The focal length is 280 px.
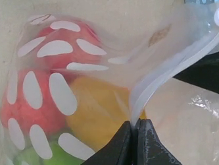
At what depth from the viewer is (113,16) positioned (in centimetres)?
38.8

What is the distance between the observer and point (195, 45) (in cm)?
16.8

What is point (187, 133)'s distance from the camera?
42.6 centimetres

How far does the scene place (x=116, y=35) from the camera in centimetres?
39.0

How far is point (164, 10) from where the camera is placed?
41.0 cm

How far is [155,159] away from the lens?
91 millimetres

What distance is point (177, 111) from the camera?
0.419m

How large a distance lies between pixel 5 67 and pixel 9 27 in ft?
0.155

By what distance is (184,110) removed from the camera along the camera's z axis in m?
0.424

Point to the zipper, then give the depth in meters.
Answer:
(169,68), 0.156 meters

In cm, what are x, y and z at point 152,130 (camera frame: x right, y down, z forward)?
(2.0, 2.1, 12.6)

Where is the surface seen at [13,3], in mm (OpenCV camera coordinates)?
(-111, -93, 352)
